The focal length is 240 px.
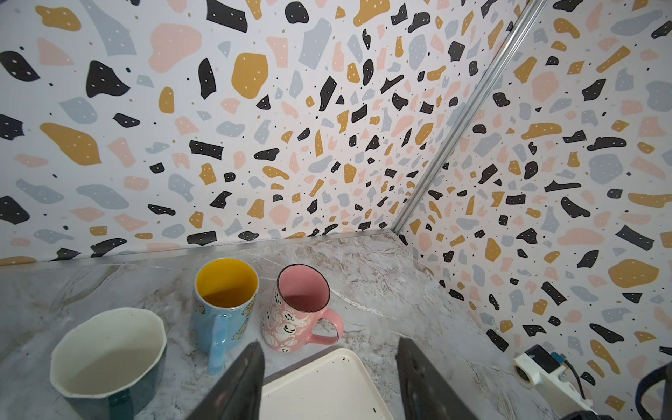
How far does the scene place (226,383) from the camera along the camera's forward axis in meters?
0.071

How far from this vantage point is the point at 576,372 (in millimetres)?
564

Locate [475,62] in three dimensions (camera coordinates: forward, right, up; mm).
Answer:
(622, 379, 391)

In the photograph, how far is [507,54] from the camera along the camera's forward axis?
0.632 metres

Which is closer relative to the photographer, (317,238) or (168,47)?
(168,47)

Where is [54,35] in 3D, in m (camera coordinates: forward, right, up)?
(0.256, -0.300, 0.188)

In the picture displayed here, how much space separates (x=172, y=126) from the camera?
0.361m

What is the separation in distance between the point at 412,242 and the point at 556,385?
0.602 m

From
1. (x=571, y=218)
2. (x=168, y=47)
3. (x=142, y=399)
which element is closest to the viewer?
(x=142, y=399)

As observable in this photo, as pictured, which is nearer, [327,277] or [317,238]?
[327,277]

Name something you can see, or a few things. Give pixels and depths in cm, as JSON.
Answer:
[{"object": "pink mug", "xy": [291, 324], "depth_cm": 35.1}]

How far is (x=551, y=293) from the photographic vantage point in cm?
59.9

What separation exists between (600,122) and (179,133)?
0.870 metres

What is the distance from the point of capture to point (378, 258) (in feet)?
2.318

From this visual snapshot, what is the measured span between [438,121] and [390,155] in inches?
6.82

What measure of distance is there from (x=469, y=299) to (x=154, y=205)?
852mm

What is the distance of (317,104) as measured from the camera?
1.521 feet

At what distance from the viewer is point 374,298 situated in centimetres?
57.9
